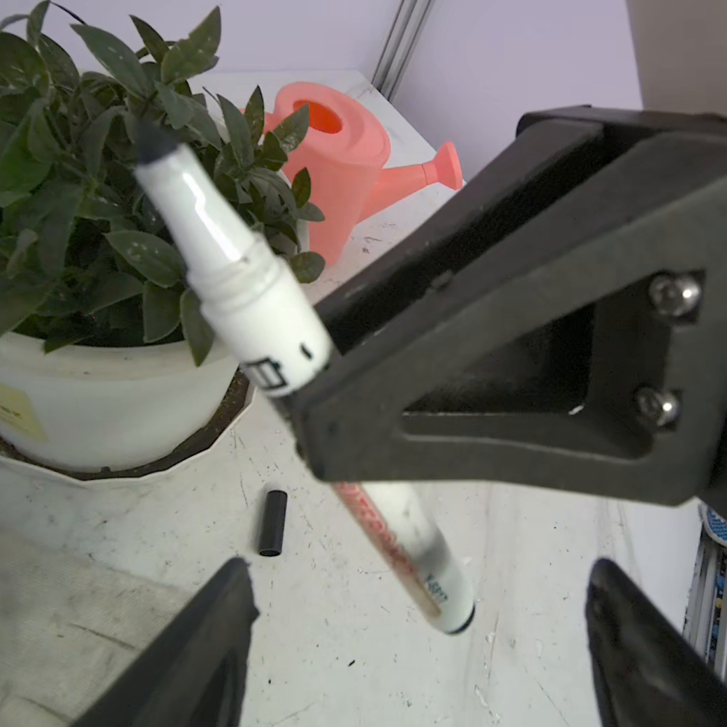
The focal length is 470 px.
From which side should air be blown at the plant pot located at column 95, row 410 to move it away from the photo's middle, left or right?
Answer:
right
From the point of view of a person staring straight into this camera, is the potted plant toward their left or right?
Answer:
right
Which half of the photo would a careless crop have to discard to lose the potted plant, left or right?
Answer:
left
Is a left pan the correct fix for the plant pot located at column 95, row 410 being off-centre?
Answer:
yes
